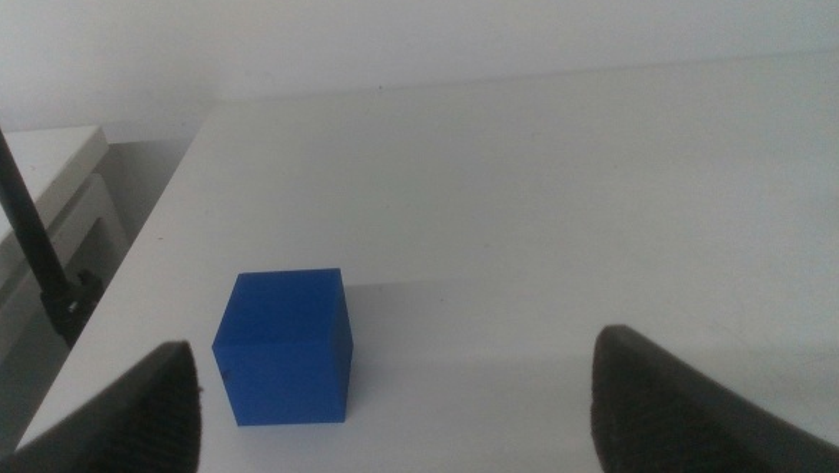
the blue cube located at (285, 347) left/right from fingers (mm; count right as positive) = -41
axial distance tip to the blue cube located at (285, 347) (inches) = 4.6
